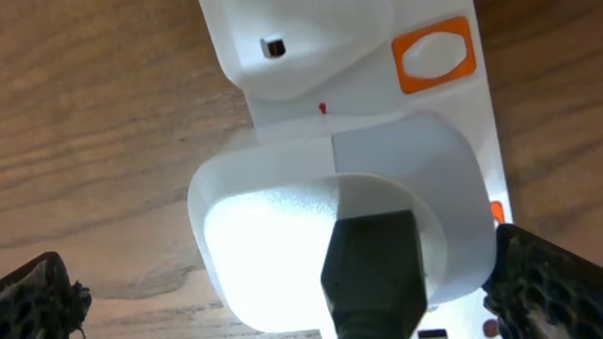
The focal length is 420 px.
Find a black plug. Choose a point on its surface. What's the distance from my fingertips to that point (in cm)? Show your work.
Where the fingertips would meet: at (262, 274), depth ≈ 9.5 cm
Black plug: at (371, 275), depth ≈ 6.8 cm
Forward = object depth - fingertip depth = 6.8 - 9.5 = -2.7 cm
Right of the fingertips ≈ 1.8 cm
Down from the fingertips ≈ -1.0 cm
Straight-line distance = √(forward² + right² + down²) = √((-2.7)² + 1.8² + (-1.0)²) = 3.4 cm
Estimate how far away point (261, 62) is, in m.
0.11
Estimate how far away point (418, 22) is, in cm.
10.6
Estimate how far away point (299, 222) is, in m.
0.09
